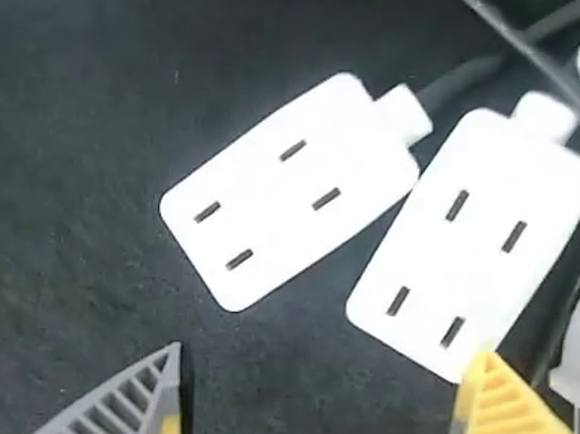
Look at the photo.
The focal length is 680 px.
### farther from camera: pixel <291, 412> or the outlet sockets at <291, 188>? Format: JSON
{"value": "pixel <291, 412>"}

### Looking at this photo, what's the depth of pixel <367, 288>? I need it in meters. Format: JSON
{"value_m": 0.133}

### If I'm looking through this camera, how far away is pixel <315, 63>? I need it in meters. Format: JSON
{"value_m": 0.150}

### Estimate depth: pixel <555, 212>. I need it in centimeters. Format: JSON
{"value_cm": 12.7}

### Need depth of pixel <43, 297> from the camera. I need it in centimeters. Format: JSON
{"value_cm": 16.7}

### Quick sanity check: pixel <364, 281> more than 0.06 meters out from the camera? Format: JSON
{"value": true}

